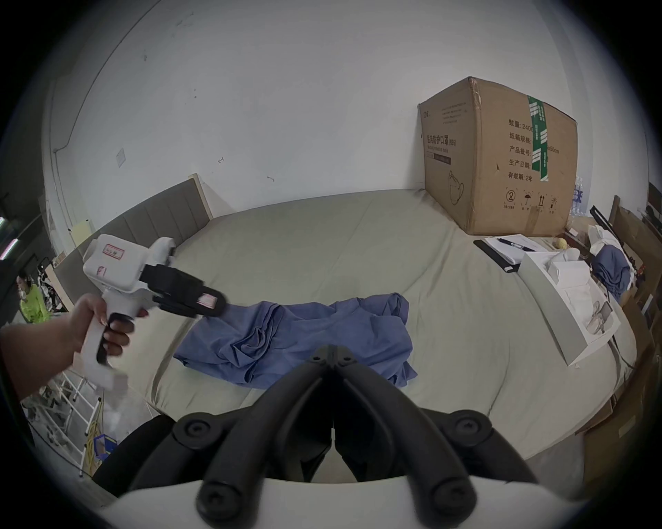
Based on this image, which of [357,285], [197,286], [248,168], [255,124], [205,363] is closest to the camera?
[197,286]

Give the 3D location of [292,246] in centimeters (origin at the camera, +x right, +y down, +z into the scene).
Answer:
(-12.6, -6.1, 63.7)

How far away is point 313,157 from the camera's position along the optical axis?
1028 millimetres

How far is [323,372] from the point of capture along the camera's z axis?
3.16 inches

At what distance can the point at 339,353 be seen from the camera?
9.2cm

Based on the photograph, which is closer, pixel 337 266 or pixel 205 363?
pixel 205 363

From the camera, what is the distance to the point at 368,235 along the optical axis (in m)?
0.615

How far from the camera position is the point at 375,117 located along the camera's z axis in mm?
845

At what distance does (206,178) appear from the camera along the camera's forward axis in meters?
1.162

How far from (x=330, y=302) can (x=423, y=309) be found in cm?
18.6

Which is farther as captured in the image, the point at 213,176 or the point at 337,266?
the point at 213,176

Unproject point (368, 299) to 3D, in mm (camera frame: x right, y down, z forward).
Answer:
(71, 66, 361)

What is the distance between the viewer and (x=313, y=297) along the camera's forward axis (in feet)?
1.389

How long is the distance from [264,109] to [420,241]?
1120 mm

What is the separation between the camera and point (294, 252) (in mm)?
602

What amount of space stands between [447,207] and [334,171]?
0.664m

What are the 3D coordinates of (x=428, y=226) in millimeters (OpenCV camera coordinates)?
(333, -130, 608)

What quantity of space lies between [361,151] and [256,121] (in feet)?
2.161

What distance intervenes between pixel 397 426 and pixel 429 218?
0.739m

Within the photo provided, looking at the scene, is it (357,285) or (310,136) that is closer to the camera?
(357,285)

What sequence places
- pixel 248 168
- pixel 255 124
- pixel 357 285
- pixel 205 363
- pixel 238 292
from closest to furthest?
pixel 205 363, pixel 357 285, pixel 238 292, pixel 255 124, pixel 248 168

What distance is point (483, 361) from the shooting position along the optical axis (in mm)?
226

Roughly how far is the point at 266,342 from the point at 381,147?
1081mm
